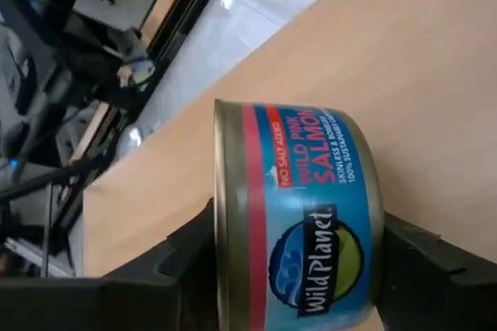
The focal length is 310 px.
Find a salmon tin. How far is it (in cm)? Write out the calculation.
Position in the image: (299, 197)
Opposite edges: (214, 215), (383, 215)
Apparent size = 383 - 214 = 169 px
True size ≈ 4.3 cm
Distance = focal length · true size / apparent size = 310 · 4.3 / 169 = 7.9 cm
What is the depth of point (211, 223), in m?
0.086
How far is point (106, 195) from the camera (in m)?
0.309
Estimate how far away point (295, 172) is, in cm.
7.8
